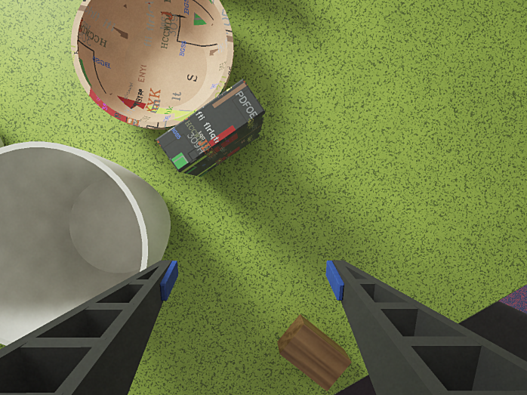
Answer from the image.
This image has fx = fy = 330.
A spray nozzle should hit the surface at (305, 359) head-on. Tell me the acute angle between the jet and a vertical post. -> Roughly 0 deg
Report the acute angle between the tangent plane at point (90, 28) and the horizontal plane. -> Roughly 78 deg
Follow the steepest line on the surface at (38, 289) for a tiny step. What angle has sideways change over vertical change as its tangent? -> Roughly 7 deg
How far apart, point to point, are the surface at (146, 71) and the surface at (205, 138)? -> Roughly 11 cm
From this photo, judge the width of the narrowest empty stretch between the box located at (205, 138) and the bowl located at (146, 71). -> Roughly 1 cm
